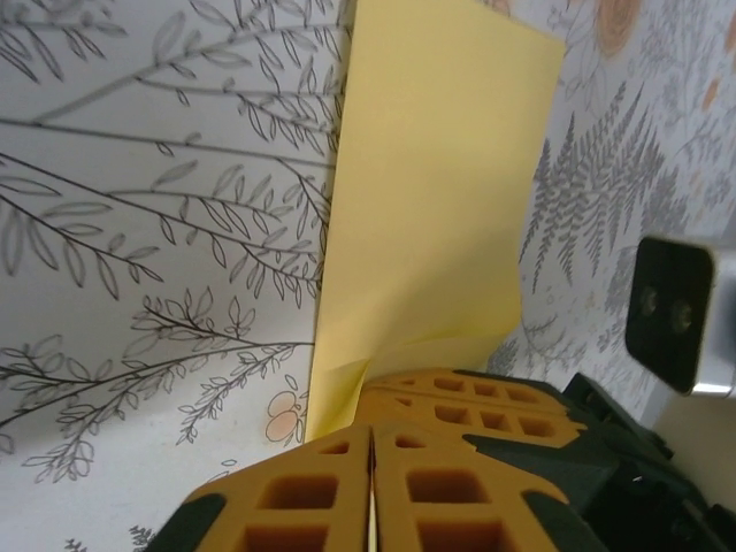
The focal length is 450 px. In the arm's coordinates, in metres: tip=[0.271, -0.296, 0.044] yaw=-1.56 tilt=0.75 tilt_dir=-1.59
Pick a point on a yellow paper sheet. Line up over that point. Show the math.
Yellow paper sheet: at (451, 81)
Where the gripper would land: (280, 370)
Offset right in the picture: about 0.061 m
Offset up in the picture: about 0.065 m
Picture right, in the arm's axes = (cos(yaw), sin(yaw)) = (cos(-1.56), sin(-1.56)) = (0.011, -1.000)
Picture up, in the arm's axes = (-sin(yaw), cos(yaw)) = (1.000, 0.011)
Move = offset right * picture right + offset up * picture up = 0.061 * (0.011, -1.000) + 0.065 * (1.000, 0.011) = (0.066, -0.060) m
Goal = tip + move = (0.271, -0.296) + (0.066, -0.060) = (0.337, -0.356) m
Distance to move = sqrt(0.066^2 + (-0.060)^2) = 0.089 m
Already lined up (within 0.02 m)? 0.089 >= 0.02, so no
